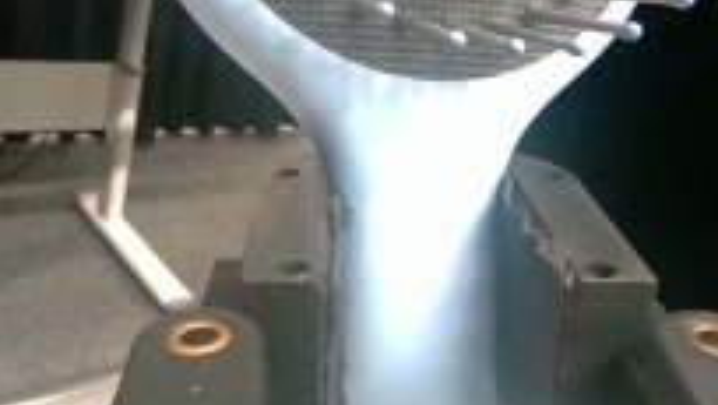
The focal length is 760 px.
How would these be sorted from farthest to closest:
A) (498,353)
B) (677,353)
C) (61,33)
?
(61,33) → (498,353) → (677,353)

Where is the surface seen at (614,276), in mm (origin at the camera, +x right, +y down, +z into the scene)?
(25, 7, 74)

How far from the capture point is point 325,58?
86 mm

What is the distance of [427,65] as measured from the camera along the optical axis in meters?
0.09

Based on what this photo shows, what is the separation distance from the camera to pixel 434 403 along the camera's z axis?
0.10m

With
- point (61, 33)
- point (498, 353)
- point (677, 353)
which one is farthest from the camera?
point (61, 33)

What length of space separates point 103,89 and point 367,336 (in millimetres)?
1650

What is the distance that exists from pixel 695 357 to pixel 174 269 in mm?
1694

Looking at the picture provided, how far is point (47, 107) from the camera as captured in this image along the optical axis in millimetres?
1573

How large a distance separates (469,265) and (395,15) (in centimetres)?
3.2

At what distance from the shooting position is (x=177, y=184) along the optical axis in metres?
2.07

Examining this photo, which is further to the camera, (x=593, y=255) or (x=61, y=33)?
(x=61, y=33)

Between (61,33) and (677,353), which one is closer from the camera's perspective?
(677,353)

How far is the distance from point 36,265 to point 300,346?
1643mm

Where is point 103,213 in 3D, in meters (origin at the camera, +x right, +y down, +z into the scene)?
(-0.593, 0.024, 1.754)

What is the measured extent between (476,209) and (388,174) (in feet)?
0.04

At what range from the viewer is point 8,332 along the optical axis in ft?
4.49

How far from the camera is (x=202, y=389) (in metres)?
0.06

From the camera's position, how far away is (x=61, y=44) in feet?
5.48

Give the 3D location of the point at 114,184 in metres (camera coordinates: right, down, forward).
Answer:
(-0.564, -0.041, 1.741)

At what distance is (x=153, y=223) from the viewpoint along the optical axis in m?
1.86

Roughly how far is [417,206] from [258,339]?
3.0 cm
